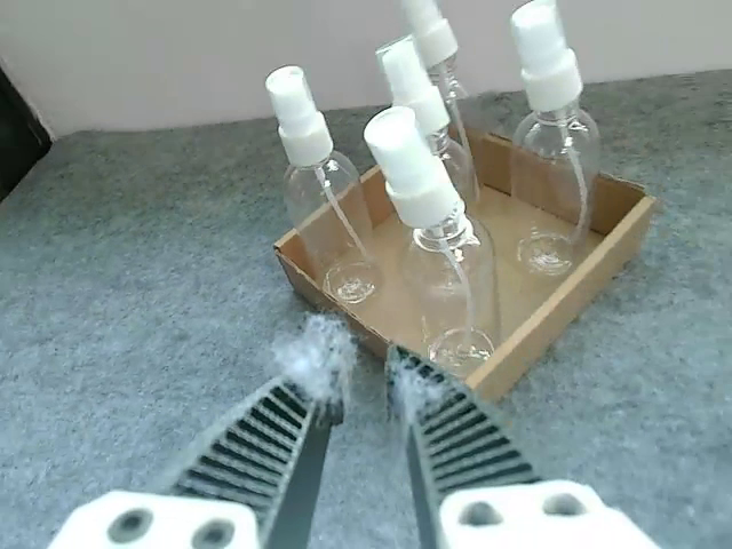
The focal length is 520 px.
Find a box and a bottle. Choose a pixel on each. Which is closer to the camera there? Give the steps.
Box: pixel (542, 317), depth ≈ 23.4 cm
Bottle: pixel (334, 225), depth ≈ 29.1 cm
Depths: 23.4 < 29.1
Closer: box
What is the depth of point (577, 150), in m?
0.244
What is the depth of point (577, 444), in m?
0.234
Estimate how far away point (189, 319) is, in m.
0.347
